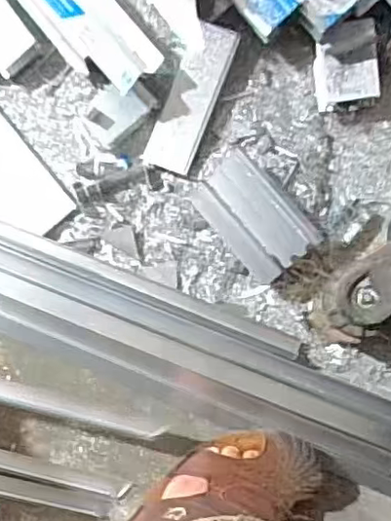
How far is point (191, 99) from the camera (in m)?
0.564
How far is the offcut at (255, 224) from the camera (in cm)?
55.7
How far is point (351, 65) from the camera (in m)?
0.549
